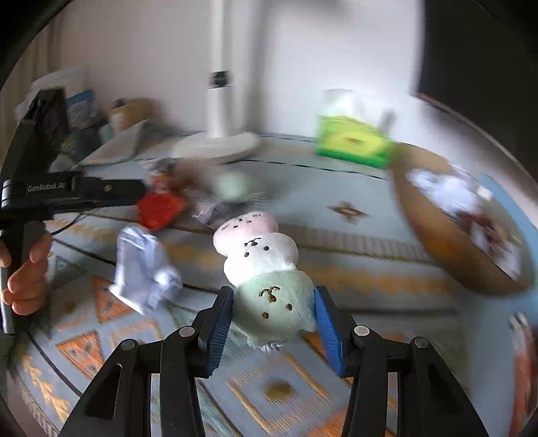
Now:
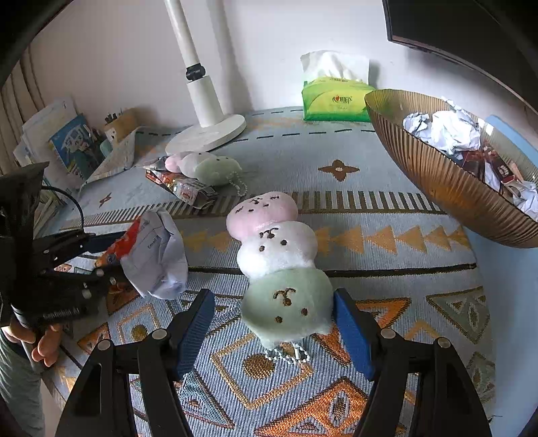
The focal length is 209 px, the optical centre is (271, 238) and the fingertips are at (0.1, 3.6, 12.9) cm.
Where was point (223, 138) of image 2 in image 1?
[235, 154]
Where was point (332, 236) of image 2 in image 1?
[340, 274]
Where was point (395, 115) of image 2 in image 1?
[402, 168]
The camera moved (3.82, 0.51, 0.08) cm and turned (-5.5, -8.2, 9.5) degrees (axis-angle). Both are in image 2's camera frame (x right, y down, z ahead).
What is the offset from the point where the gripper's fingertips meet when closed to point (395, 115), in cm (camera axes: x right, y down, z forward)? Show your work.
Same point in image 1: (402, 168)
Lens distortion: too large to triangulate
Depth by eye ≈ 20.0 cm
Right of the camera ≈ 16.1 cm
Down from the camera ≈ -15.9 cm
Offset = (right, down, depth) - fingertips = (16.1, -15.9, 20.0) - (0.1, 3.6, 12.9) = (16.0, -19.5, 7.1) cm
Between the fingers? no
